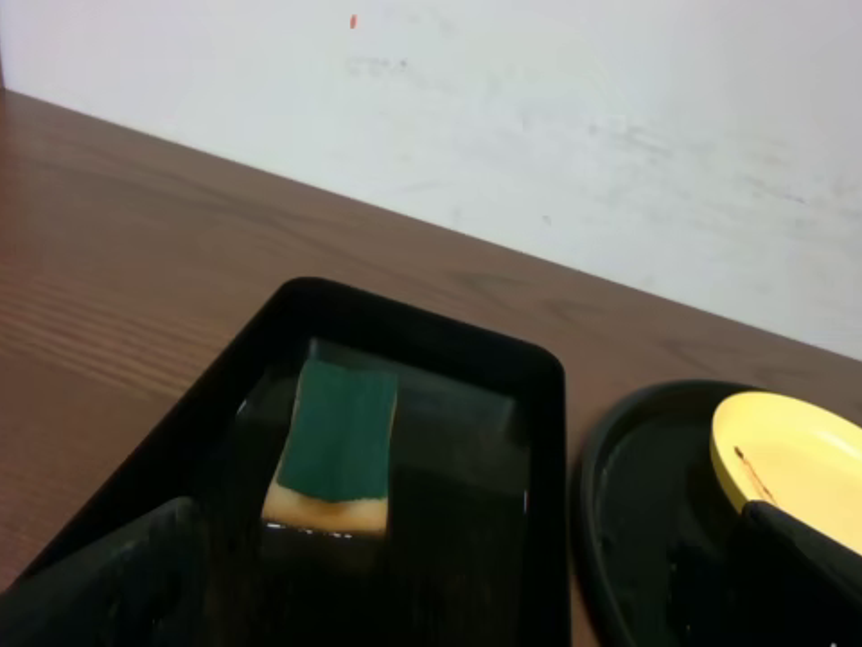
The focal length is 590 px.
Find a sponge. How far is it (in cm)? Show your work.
Position in the image: (327, 495)
Endpoints: (288, 440), (389, 458)
Apparent size = √((389 − 288)² + (458 − 440)²) = 103 px
Actual size ≈ 4.8 cm
Depth = focal length × actual size / apparent size = 590 × 4.8 / 103 = 27.5 cm
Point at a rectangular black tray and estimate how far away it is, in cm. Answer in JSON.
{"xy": [467, 581], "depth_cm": 27.4}
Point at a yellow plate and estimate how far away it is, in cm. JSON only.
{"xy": [798, 459], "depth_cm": 43.0}
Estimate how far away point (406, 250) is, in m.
0.554
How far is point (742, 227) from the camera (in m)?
0.596
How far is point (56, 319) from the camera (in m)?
0.344
